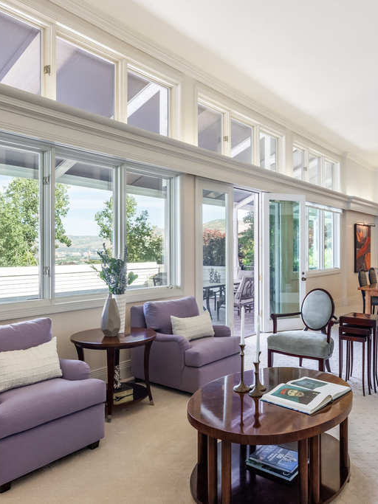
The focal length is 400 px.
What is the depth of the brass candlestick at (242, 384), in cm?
238.3
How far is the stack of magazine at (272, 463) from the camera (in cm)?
240.4
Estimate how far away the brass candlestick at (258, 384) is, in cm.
225.2
